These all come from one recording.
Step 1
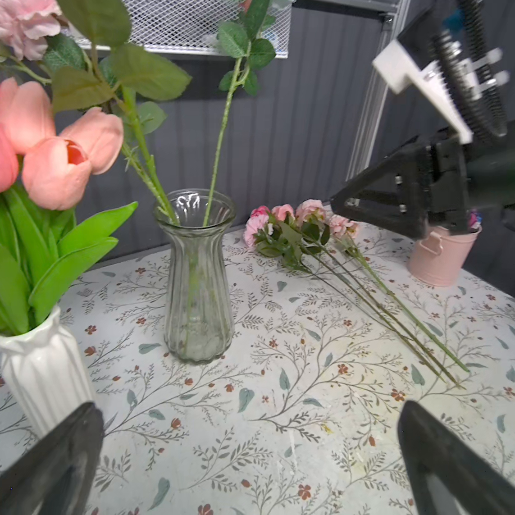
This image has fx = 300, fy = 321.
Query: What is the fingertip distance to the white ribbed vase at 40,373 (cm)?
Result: 23.6 cm.
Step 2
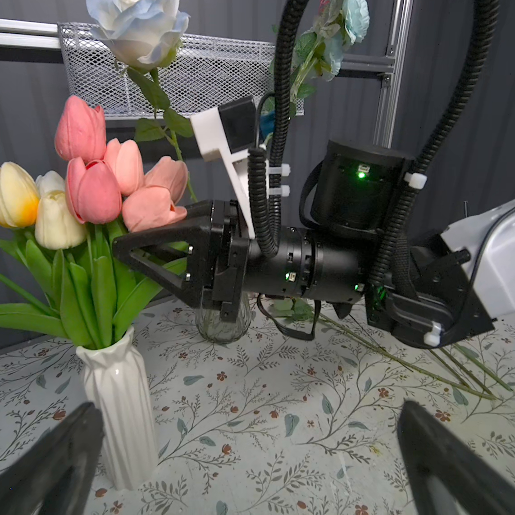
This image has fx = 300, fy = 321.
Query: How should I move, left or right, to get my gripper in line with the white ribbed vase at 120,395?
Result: Left.
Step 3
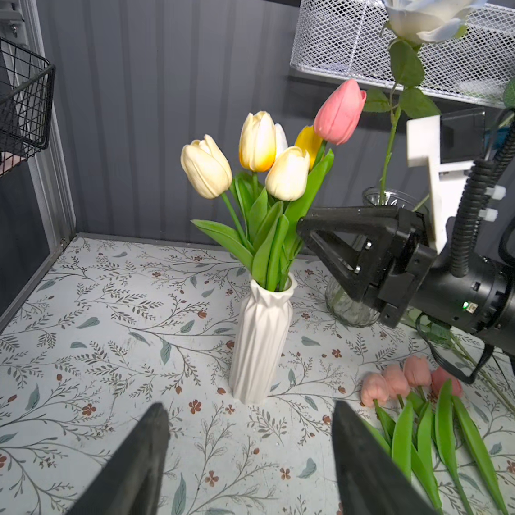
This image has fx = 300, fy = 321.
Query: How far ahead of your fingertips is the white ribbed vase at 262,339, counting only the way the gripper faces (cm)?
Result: 19.2 cm.
